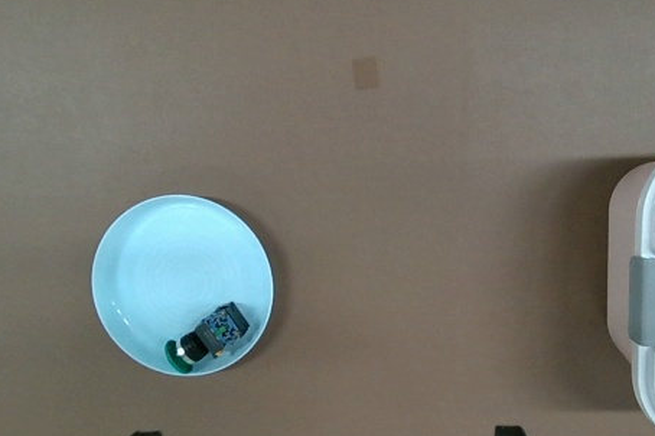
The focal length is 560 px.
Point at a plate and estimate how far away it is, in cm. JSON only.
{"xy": [179, 256], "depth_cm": 57.0}
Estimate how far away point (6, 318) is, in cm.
59.2
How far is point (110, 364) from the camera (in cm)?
59.2
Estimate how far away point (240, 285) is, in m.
0.570
